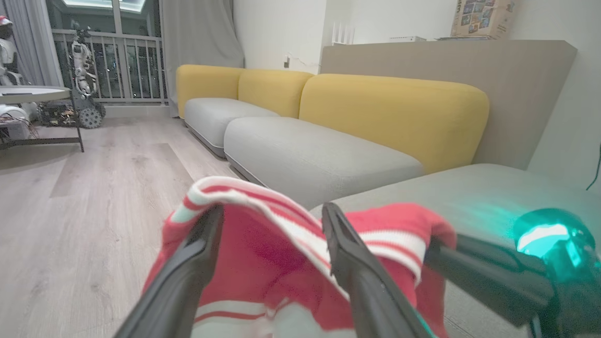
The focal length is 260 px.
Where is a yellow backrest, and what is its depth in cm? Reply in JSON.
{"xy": [420, 116], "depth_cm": 119.6}
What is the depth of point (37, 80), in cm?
264.4
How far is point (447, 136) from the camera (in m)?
1.110
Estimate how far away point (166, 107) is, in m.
3.554
